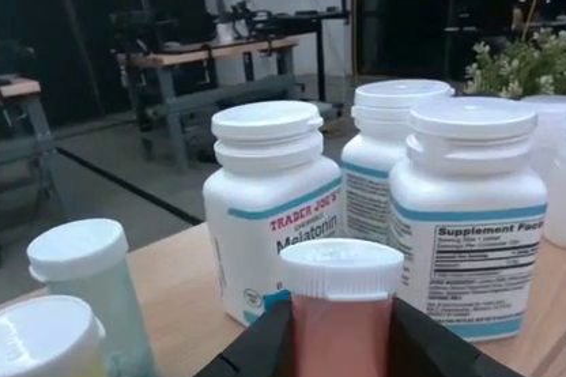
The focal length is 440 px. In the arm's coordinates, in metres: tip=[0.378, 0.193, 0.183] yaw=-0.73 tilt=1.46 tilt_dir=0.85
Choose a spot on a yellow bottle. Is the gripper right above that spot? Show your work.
Yellow bottle: pixel (31, 355)
Going straight down, the gripper lands at: (333, 321)
Offset right in the image ≈ -0.062 m
Offset up in the image ≈ -0.022 m
Image right, in the arm's axes = (cos(yaw), sin(yaw)) = (cos(-0.73), sin(-0.73)) = (0.745, -0.667)
Image up, in the arm's axes = (-sin(yaw), cos(yaw)) = (0.667, 0.745)
Move = offset right × image right + offset up × image up = -0.062 × (0.745, -0.667) + (-0.022) × (0.667, 0.745) = (-0.061, 0.025) m
Goal = tip + move = (0.378, 0.193) + (-0.061, 0.025) = (0.317, 0.218) m
Distance to move = √((-0.061)² + 0.025²) = 0.066 m
Lined up (within 0.02 m)? 0.066 ≥ 0.02, so no
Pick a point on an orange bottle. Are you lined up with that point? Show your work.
Orange bottle: pixel (339, 334)
Going straight down, the gripper lands at: (333, 321)
Offset right in the image ≈ 0.000 m
Offset up in the image ≈ -0.016 m
Image right, in the arm's axes = (cos(yaw), sin(yaw)) = (cos(-0.73), sin(-0.73)) = (0.745, -0.667)
Image up, in the arm's axes = (-sin(yaw), cos(yaw)) = (0.667, 0.745)
Move = offset right × image right + offset up × image up = 0.000 × (0.745, -0.667) + (-0.016) × (0.667, 0.745) = (-0.011, -0.012) m
Goal = tip + move = (0.378, 0.193) + (-0.011, -0.012) = (0.367, 0.181) m
Distance to move = √((-0.011)² + (-0.012)²) = 0.016 m
Lined up (within 0.02 m)? 0.016 < 0.02, so yes
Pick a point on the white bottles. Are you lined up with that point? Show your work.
White bottles: pixel (468, 206)
Going straight down, the gripper lands at: (333, 321)
Offset right in the image ≈ 0.044 m
Offset up in the image ≈ 0.036 m
Image right, in the arm's axes = (cos(yaw), sin(yaw)) = (cos(-0.73), sin(-0.73)) = (0.745, -0.667)
Image up, in the arm's axes = (-sin(yaw), cos(yaw)) = (0.667, 0.745)
Move = offset right × image right + offset up × image up = 0.044 × (0.745, -0.667) + 0.036 × (0.667, 0.745) = (0.057, -0.003) m
Goal = tip + move = (0.378, 0.193) + (0.057, -0.003) = (0.435, 0.190) m
Distance to move = √(0.057² + (-0.003)²) = 0.057 m
Lined up (within 0.02 m)? 0.057 ≥ 0.02, so no
